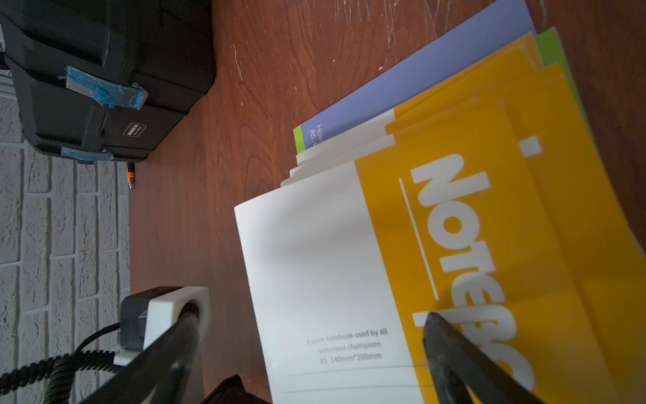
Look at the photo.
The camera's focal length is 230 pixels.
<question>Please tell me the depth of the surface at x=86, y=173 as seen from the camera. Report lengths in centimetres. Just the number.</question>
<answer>65.2</answer>
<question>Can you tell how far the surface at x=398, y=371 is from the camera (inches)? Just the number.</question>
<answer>4.1</answer>
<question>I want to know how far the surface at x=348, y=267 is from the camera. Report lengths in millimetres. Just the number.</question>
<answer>115</answer>
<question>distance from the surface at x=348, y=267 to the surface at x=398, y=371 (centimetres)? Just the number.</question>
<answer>4.7</answer>
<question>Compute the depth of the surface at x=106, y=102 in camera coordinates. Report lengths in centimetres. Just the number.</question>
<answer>27.8</answer>
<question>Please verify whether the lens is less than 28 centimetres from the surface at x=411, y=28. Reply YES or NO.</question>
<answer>YES</answer>
